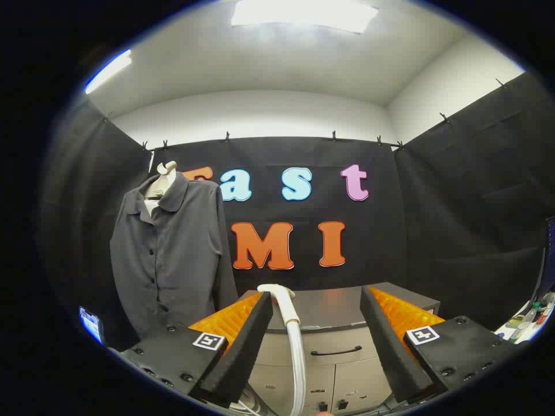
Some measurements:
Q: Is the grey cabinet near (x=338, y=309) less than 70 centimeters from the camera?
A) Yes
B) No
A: A)
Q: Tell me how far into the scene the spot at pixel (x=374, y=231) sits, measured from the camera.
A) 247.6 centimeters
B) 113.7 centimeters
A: B)
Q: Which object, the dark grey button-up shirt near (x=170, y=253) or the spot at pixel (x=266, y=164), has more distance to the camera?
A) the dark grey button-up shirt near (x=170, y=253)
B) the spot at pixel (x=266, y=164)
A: B)
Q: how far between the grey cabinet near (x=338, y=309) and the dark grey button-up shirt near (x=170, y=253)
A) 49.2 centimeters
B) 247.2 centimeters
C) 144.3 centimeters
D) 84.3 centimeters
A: A)
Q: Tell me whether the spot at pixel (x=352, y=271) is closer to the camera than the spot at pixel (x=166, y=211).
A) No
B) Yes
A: A)
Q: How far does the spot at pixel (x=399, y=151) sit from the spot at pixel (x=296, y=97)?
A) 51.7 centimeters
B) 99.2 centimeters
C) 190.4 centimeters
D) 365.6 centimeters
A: C)
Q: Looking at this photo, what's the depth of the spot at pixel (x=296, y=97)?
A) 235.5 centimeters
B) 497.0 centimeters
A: A)
